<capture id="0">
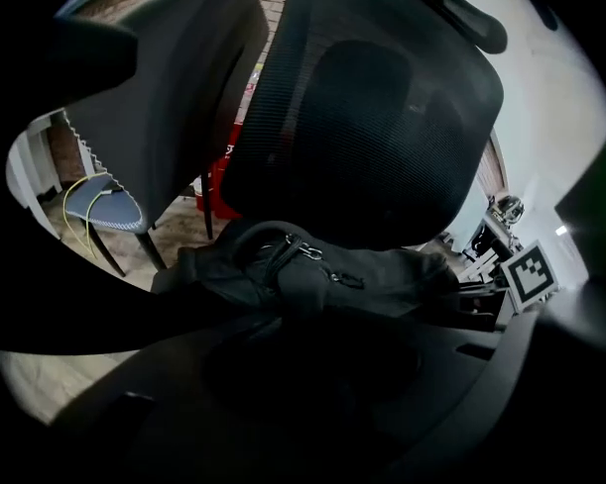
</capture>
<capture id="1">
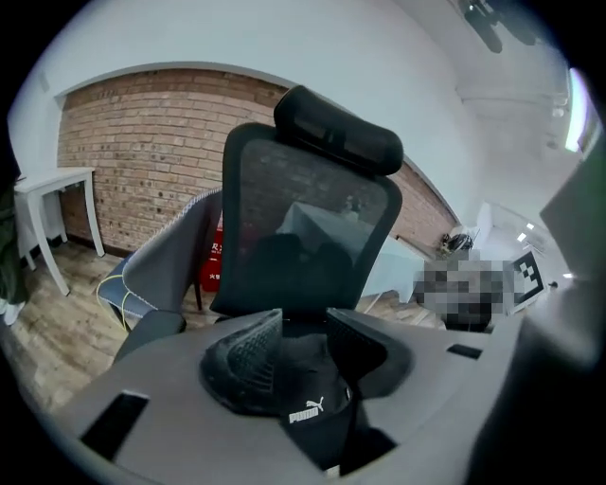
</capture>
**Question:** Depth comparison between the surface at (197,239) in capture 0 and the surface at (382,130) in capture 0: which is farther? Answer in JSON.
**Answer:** {"value": "surface at (197,239) in capture 0"}

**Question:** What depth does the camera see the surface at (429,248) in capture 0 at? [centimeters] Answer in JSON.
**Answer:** {"value_cm": 139}

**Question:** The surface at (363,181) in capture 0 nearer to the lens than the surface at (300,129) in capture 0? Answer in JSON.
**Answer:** {"value": false}

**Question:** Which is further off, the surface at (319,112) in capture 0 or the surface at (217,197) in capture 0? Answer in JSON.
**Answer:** {"value": "surface at (217,197) in capture 0"}

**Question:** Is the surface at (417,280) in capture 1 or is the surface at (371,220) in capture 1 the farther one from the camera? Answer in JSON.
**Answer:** {"value": "surface at (417,280) in capture 1"}

